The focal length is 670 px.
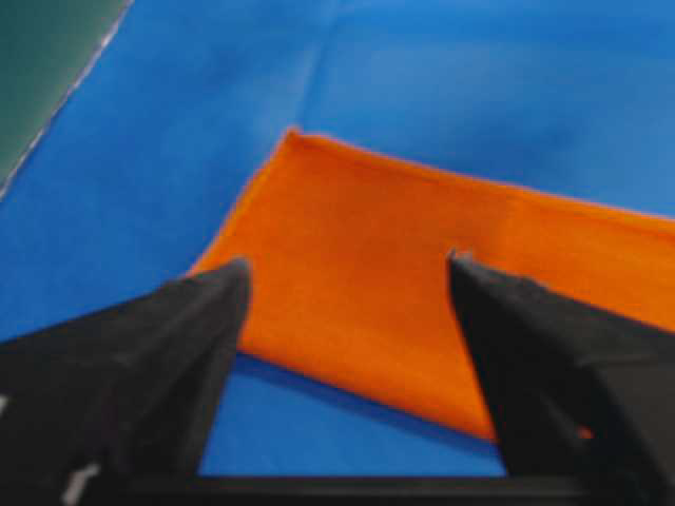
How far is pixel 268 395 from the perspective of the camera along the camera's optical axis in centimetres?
32.0

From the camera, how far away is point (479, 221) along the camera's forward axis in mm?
371

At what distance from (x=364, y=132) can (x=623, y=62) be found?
185 millimetres

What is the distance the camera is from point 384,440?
0.303m

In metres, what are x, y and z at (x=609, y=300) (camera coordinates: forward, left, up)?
(0.332, -0.141, -0.026)

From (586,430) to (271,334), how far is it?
25.7cm

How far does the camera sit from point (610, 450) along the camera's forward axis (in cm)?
8.8

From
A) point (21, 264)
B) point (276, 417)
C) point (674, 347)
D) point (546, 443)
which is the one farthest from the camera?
point (21, 264)

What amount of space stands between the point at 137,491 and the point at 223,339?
0.051 meters

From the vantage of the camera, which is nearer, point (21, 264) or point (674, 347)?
point (674, 347)

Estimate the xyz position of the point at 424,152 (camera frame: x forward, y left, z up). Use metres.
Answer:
(0.411, -0.060, 0.059)

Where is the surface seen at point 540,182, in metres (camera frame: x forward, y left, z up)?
(0.388, -0.124, 0.038)

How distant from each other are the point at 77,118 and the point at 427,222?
0.250 m

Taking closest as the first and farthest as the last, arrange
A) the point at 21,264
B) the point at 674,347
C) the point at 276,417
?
the point at 674,347 < the point at 276,417 < the point at 21,264

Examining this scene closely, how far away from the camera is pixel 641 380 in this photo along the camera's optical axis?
0.089 meters

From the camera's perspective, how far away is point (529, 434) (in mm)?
126

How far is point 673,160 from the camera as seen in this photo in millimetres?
392

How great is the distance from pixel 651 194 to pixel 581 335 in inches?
12.35

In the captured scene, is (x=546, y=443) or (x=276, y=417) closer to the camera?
(x=546, y=443)

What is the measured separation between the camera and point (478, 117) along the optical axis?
0.426 m

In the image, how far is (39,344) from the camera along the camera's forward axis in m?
0.098

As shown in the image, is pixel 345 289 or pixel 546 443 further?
pixel 345 289

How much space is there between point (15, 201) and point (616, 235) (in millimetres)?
349
